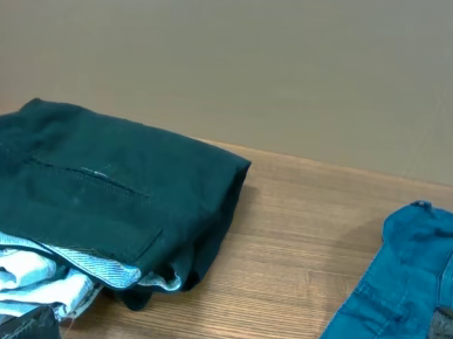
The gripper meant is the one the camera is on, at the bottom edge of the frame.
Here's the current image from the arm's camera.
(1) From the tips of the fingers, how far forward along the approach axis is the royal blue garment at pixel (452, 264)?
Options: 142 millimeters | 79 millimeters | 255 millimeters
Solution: 255 millimeters
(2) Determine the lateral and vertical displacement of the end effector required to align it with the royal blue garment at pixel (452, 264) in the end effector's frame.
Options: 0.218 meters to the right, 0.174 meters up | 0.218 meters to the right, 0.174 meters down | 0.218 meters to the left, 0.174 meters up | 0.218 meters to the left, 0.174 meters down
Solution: 0.218 meters to the right, 0.174 meters down
